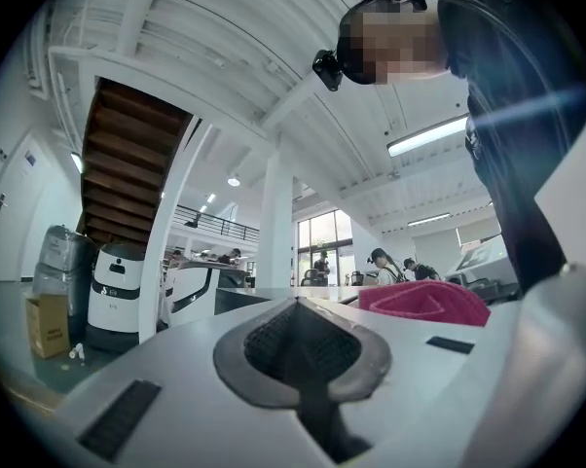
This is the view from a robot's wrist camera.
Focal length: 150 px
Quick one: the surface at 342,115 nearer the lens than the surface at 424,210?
Yes
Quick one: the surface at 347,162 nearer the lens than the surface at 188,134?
No
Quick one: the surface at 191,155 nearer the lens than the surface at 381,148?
Yes
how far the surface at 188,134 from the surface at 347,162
224 centimeters
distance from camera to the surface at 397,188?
256 centimeters
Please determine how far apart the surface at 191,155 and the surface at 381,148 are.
228 centimeters
